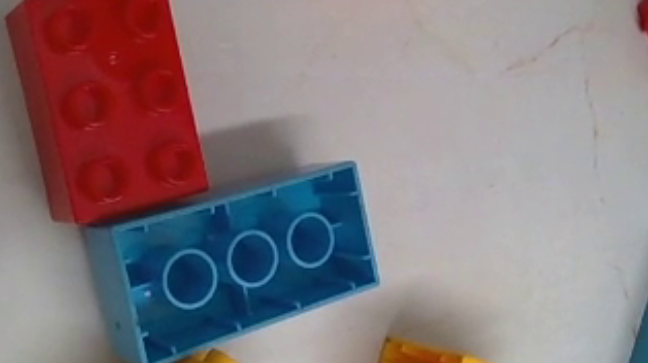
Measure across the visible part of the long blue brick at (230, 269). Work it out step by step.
Physical size ≈ 6.6 cm
Edge pixels: (101, 305), (370, 231)
Size in pixels = √((370 - 101)² + (305 - 231)²) = 279 px
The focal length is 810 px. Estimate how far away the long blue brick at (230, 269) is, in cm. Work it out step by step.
Depth = focal length · physical size / size in pixels = 810 · 6.6 / 279 = 19.2 cm
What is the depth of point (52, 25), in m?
0.164
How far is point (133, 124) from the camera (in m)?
0.174
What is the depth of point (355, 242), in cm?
19.9
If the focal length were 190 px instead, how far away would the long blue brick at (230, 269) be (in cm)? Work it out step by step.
Depth = focal length · physical size / size in pixels = 190 · 6.6 / 279 = 4.5 cm
